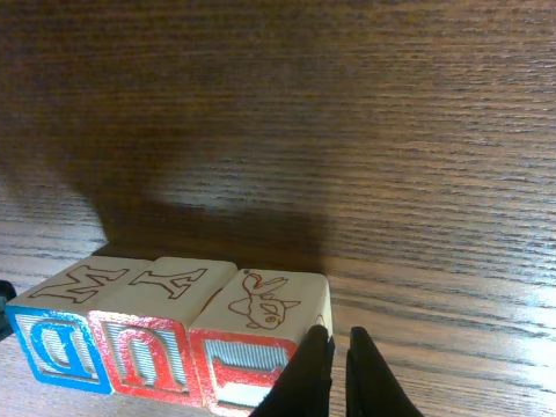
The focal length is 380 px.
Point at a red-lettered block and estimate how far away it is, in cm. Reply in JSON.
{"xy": [248, 330], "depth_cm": 9.0}
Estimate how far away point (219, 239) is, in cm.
11.9
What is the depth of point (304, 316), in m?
0.095
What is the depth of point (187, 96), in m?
0.105
